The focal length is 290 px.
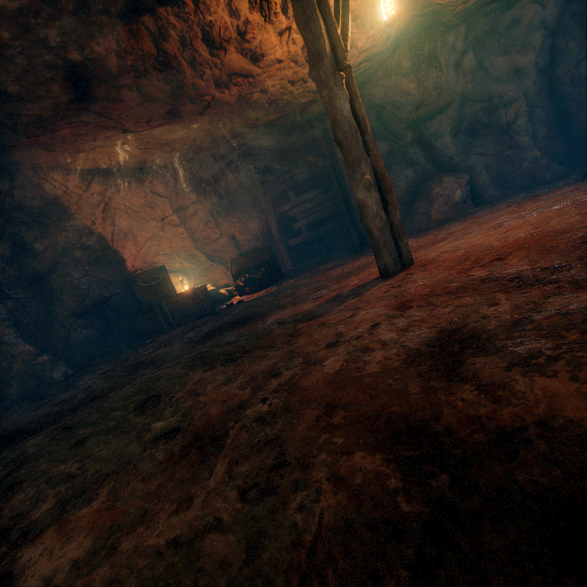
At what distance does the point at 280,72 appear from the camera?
6352 millimetres

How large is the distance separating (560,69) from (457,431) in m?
13.6

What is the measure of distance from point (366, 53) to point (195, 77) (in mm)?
4087

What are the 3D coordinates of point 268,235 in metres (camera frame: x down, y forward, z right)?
(-2.56, 12.90, -1.11)

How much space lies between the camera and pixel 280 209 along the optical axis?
37.8 ft

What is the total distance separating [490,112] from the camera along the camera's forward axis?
9328 millimetres

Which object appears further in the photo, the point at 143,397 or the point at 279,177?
the point at 279,177

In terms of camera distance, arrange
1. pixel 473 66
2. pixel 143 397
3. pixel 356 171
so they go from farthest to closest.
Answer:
pixel 473 66 > pixel 356 171 > pixel 143 397

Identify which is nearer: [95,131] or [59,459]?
[59,459]

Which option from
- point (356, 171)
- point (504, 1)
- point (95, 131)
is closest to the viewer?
point (356, 171)

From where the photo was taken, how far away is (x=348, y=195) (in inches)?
381

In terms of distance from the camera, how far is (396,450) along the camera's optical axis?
1.15 meters

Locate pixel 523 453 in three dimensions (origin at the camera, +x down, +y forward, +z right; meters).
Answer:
(0.52, 0.95, 0.74)

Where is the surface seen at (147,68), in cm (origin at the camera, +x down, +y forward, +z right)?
(-383, 500, -249)

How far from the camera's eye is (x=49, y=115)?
5.23m

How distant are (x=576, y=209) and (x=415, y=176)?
24.4 feet

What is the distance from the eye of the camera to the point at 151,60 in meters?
4.93

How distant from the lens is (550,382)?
1157mm

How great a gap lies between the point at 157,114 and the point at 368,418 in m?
7.15

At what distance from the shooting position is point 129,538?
3.84 ft

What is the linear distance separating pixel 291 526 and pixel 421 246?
567cm

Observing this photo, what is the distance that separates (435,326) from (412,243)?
478 cm

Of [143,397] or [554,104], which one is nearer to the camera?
[143,397]
